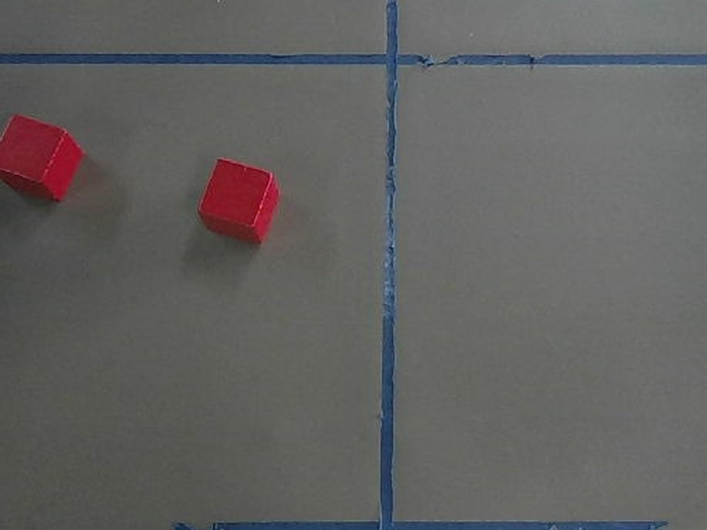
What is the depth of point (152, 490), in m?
0.77
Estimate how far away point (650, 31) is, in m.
0.91
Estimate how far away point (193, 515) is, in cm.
75.9
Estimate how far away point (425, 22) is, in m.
0.91
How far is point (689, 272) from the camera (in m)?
0.83
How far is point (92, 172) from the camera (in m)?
0.86
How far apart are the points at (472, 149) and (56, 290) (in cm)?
36.9
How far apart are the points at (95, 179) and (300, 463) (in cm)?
30.0
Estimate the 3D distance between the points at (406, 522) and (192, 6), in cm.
49.3
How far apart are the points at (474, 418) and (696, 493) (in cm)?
17.9
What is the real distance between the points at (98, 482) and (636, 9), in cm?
61.7
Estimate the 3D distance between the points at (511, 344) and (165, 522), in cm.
30.1
